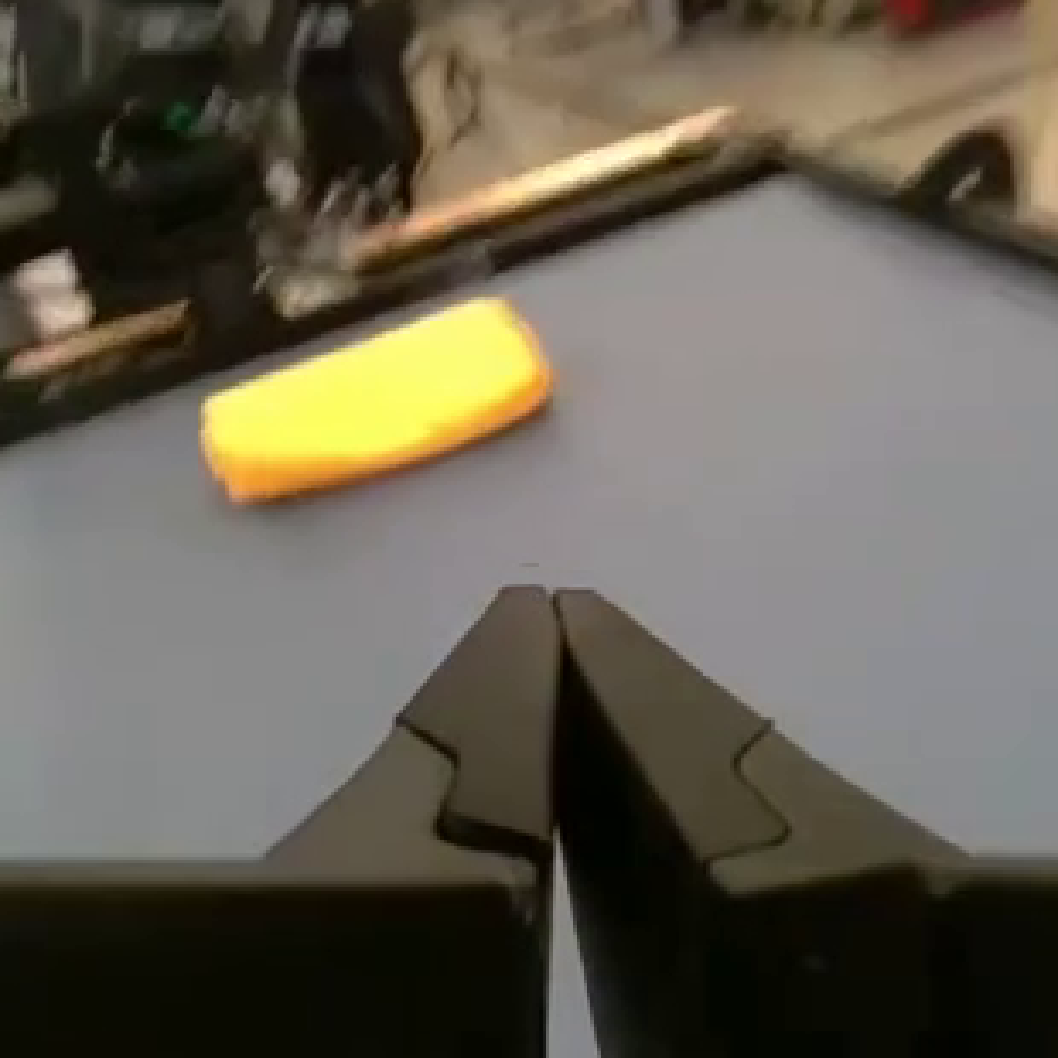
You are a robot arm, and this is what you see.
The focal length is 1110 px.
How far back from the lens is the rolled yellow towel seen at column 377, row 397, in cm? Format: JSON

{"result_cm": 55.5}

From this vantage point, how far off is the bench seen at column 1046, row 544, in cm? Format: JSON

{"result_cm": 38.6}

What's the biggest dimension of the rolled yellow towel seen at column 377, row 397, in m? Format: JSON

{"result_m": 0.179}

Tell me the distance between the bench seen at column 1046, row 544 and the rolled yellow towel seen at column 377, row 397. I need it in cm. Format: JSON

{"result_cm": 30.2}

